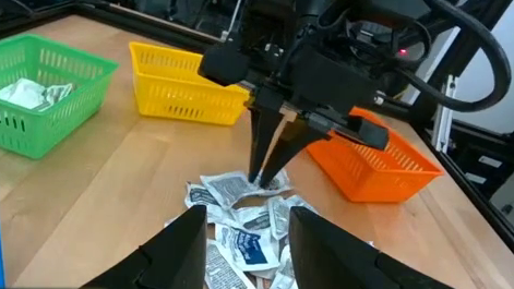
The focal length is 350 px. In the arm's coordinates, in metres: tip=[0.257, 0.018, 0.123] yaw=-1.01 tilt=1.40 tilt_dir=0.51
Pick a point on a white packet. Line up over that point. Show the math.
White packet: pixel (231, 288)
Where the gripper would land: below the image
Error right in the image ≈ 0.040 m
Error up in the image ≈ 0.081 m
Image right, in the arm's axes = (cos(yaw), sin(yaw)) = (cos(-1.01), sin(-1.01)) = (0.532, -0.847)
Image up, in the arm's axes = (-sin(yaw), cos(yaw)) = (0.847, 0.532)
Move = error right * image right + error up * image up = 0.040 * (0.532, -0.847) + 0.081 * (0.847, 0.532) = (0.090, 0.009) m
New position = tip + move = (0.257, 0.018) + (0.090, 0.009) = (0.347, 0.027) m
Distance to move = sqrt(0.090^2 + 0.009^2) = 0.090 m
Lined up to begin with (within 0.02 m)? 0.090 >= 0.02, so no
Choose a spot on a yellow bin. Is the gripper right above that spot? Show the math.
Yellow bin: pixel (180, 96)
Where the gripper would land: below the image
Error right in the image ≈ -0.024 m
Error up in the image ≈ 0.314 m
Image right, in the arm's axes = (cos(yaw), sin(yaw)) = (cos(-1.01), sin(-1.01)) = (0.532, -0.847)
Image up, in the arm's axes = (-sin(yaw), cos(yaw)) = (0.847, 0.532)
Move = error right * image right + error up * image up = -0.024 * (0.532, -0.847) + 0.314 * (0.847, 0.532) = (0.253, 0.187) m
New position = tip + move = (0.257, 0.018) + (0.253, 0.187) = (0.510, 0.205) m
Distance to move = sqrt(0.253^2 + 0.187^2) = 0.315 m
Lined up (within 0.02 m)? 0.315 >= 0.02, so no
